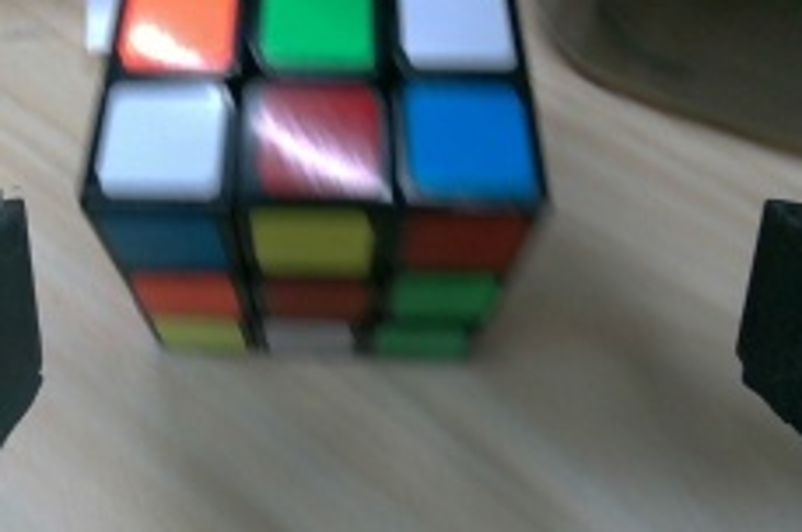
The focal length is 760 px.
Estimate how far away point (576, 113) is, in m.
0.165
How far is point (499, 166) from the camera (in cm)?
9.2
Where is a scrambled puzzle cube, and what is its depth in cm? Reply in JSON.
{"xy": [313, 194], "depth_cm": 9.1}
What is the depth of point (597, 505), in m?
0.125
